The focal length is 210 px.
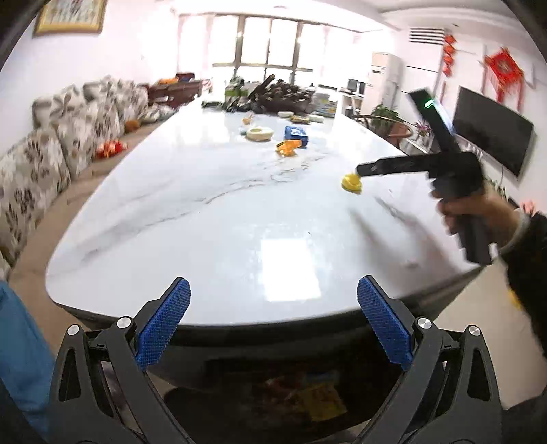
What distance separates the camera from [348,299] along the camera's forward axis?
0.165 metres

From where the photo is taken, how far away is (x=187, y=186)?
274 millimetres

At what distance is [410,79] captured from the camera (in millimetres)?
2165

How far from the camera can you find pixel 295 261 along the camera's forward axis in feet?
0.636

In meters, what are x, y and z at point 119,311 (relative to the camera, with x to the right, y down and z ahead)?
(-0.127, 0.072, 0.126)

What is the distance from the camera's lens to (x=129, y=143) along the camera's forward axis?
126.8cm

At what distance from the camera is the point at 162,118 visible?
176.3cm

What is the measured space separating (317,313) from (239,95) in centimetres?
82.8

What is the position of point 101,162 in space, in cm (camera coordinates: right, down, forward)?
(-120.6, -42.4, 104.7)

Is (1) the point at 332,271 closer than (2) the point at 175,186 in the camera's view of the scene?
Yes

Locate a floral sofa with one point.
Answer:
(51,150)

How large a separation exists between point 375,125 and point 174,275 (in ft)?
11.061

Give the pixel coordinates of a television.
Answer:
(492, 137)

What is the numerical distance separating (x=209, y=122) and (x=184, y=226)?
477 mm

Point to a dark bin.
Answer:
[301,403]

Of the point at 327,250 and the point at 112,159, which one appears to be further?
the point at 112,159

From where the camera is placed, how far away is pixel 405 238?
23.8 cm

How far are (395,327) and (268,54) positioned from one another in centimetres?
480.1

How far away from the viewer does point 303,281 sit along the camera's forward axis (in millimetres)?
177

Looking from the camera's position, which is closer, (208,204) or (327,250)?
(327,250)
